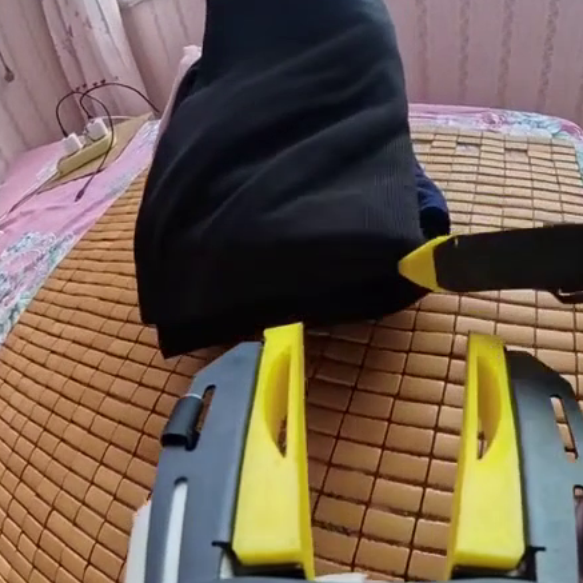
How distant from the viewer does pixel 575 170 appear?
0.51 m

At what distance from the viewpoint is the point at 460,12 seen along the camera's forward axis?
992mm

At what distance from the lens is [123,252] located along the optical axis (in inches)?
27.53

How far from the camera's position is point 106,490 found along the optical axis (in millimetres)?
388

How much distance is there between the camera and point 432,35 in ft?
3.59

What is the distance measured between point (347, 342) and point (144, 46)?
1946mm

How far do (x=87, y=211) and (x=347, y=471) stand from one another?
2.986 ft

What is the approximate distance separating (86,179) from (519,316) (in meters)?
1.21

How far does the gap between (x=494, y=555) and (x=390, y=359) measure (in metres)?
0.32

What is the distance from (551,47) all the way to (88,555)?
165.9 centimetres

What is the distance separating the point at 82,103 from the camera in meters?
1.79

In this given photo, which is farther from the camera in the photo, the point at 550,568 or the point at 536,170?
the point at 536,170

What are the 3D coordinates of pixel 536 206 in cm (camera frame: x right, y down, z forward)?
(35.7, -13.7, 47.2)

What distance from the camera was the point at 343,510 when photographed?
284 millimetres

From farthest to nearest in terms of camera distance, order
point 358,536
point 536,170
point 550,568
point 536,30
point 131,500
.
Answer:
point 536,30 > point 536,170 > point 131,500 > point 358,536 > point 550,568

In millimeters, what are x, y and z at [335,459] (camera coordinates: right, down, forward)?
(35, 150, 315)

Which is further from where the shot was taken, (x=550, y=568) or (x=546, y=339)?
(x=546, y=339)

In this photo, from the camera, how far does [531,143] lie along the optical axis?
0.58 meters

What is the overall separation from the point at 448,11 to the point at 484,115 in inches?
26.27

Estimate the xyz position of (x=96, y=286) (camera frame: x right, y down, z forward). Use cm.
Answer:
(-35.9, -1.5, 65.9)

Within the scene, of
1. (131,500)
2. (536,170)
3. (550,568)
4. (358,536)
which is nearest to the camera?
(550,568)

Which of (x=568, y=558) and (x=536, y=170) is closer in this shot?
(x=568, y=558)

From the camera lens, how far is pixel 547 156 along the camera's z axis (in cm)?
54.6
